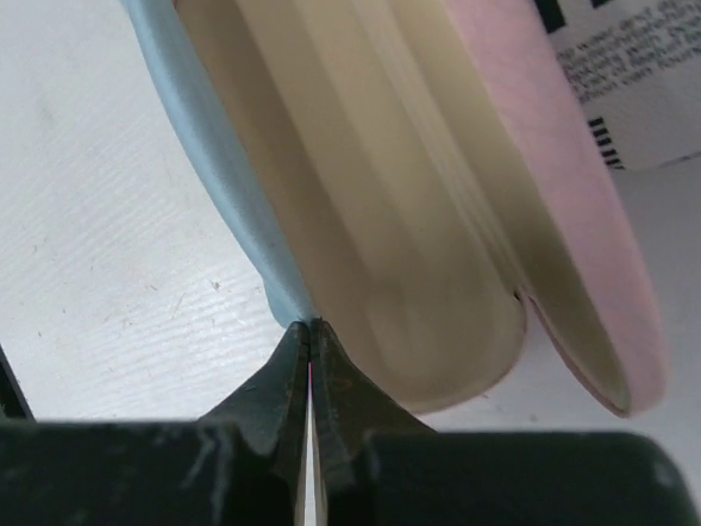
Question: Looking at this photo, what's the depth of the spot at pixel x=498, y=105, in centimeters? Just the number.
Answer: 9.0

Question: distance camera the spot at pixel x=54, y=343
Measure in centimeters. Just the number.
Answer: 26.9

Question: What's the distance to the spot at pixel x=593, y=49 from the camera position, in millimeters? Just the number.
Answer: 115

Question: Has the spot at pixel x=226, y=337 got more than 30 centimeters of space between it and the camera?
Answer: no

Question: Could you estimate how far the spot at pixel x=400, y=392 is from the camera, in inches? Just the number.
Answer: 6.4

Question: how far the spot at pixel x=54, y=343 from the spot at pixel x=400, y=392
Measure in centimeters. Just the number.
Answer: 20.8

